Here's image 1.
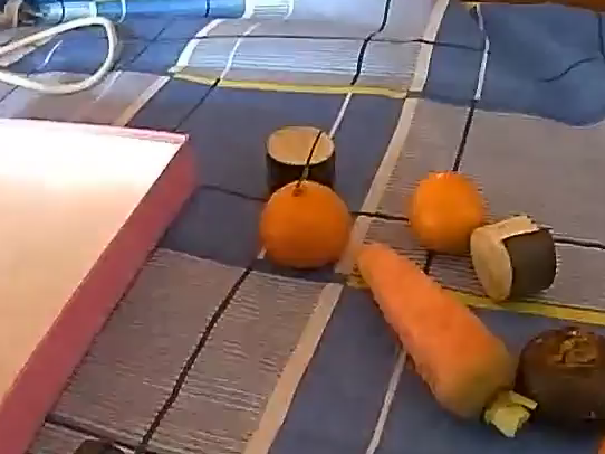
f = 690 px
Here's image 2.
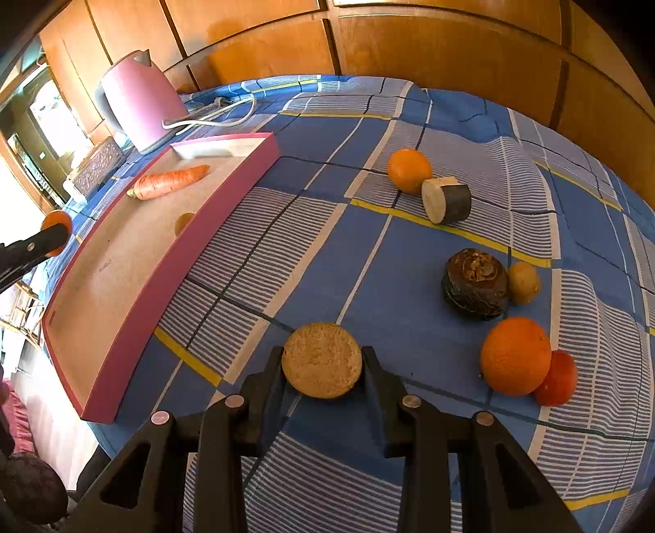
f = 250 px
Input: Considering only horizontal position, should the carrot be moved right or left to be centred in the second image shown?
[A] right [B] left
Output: A
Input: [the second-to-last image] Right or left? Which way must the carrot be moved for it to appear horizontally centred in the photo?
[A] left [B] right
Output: A
